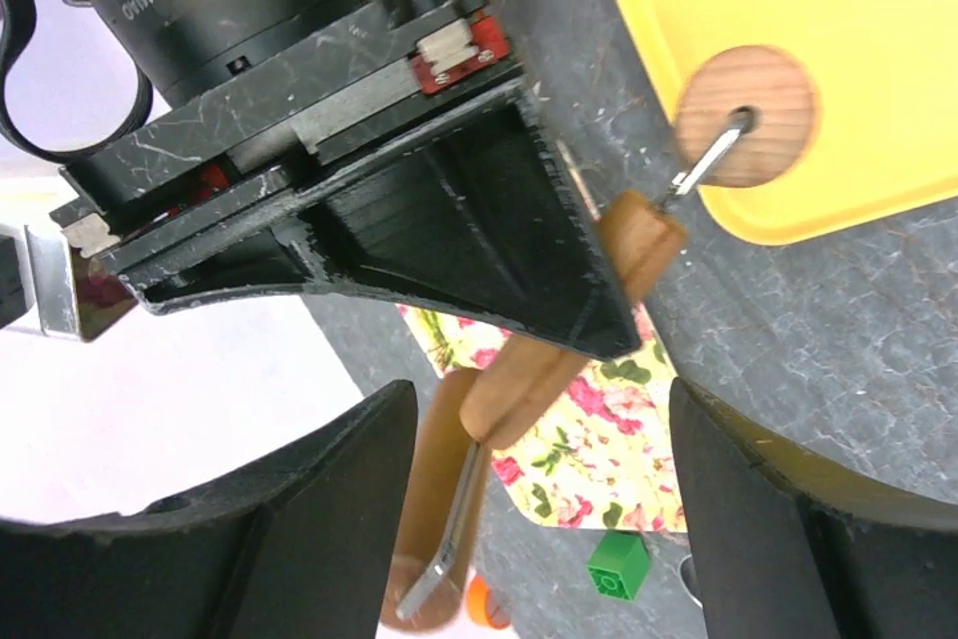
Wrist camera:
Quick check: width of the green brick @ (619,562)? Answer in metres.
roughly 0.044 metres

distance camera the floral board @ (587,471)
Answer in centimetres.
Roughly 45.8 centimetres.

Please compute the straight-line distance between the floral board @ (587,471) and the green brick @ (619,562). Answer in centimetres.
Roughly 7.2 centimetres.

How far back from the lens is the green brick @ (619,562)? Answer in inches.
About 17.5 inches.

